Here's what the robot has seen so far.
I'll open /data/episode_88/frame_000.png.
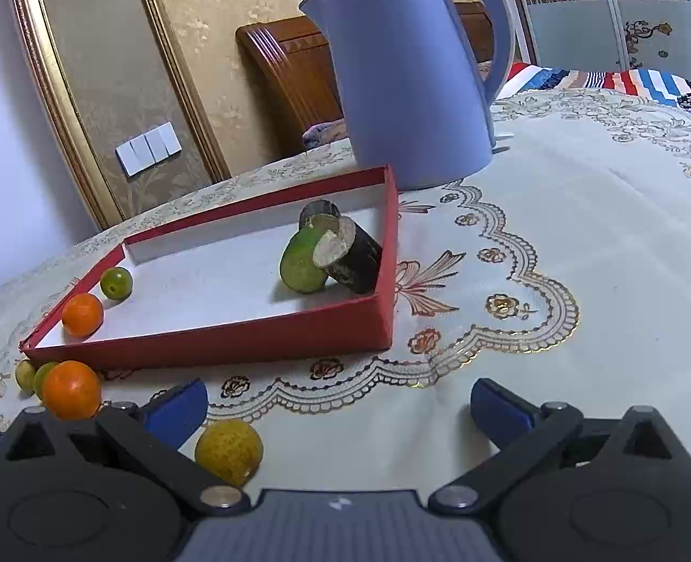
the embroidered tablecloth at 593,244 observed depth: 22 cm
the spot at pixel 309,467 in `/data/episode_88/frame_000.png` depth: 16 cm
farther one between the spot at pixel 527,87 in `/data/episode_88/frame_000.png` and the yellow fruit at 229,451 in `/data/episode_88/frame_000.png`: the spot at pixel 527,87 in `/data/episode_88/frame_000.png`
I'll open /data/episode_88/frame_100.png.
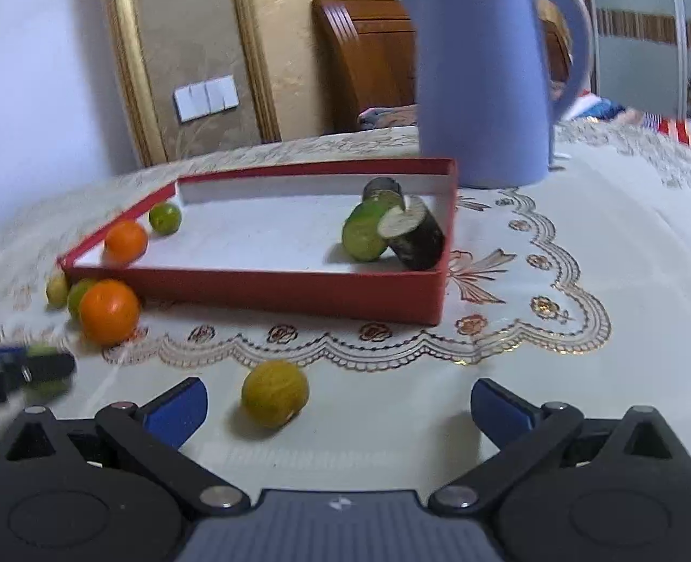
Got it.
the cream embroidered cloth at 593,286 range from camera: 22 cm
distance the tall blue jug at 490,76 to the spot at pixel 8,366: 42 cm
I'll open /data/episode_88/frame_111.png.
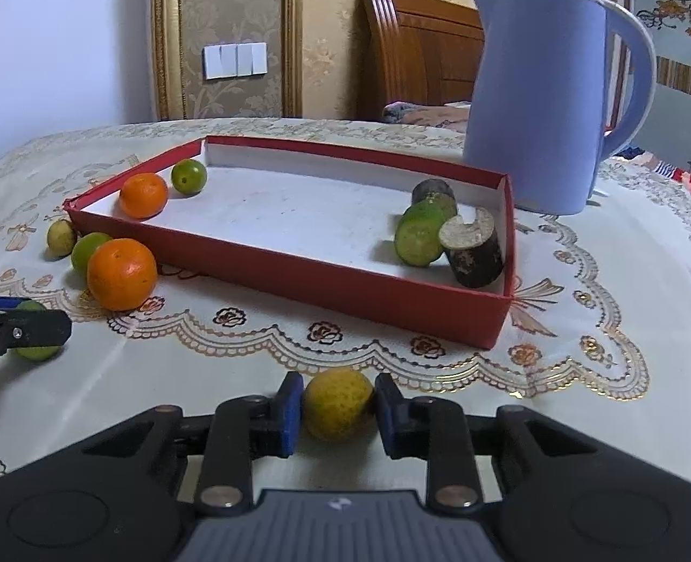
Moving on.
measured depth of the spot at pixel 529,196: 36 cm
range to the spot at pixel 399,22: 108 cm
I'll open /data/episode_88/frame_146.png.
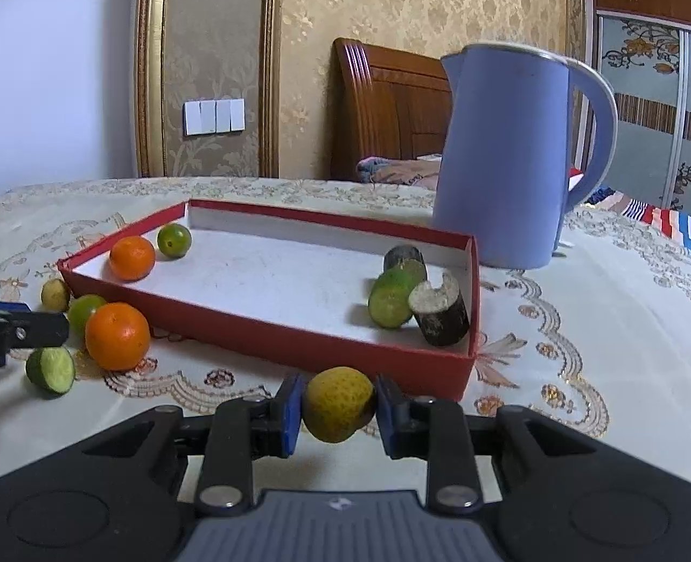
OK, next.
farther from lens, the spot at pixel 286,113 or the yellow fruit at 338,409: the spot at pixel 286,113
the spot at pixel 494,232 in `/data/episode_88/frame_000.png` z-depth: 26 cm
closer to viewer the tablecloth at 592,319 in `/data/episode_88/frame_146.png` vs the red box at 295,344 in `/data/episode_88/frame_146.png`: the red box
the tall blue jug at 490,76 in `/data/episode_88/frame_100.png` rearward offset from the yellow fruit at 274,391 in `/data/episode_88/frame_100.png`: 16 cm
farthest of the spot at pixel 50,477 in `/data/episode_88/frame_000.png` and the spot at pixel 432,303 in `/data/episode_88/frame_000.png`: the spot at pixel 432,303 in `/data/episode_88/frame_000.png`
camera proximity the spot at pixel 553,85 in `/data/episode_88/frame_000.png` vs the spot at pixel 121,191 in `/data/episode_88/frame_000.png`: the spot at pixel 121,191 in `/data/episode_88/frame_000.png`
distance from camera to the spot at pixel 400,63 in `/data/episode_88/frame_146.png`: 128 cm
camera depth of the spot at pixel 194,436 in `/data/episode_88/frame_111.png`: 9 cm
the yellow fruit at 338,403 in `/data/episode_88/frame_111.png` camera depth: 13 cm
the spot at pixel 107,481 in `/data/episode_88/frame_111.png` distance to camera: 5 cm
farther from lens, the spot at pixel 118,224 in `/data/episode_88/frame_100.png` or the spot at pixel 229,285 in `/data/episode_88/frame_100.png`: the spot at pixel 118,224 in `/data/episode_88/frame_100.png`
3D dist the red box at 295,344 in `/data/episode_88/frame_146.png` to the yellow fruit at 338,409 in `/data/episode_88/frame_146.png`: 10 cm
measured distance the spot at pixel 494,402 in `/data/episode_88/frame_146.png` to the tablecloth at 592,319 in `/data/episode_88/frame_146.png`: 16 cm
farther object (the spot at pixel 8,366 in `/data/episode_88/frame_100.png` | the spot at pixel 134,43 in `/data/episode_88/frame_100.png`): the spot at pixel 134,43 in `/data/episode_88/frame_100.png`
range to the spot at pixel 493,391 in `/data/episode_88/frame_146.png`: 22 cm
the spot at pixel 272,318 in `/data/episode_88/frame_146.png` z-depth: 29 cm
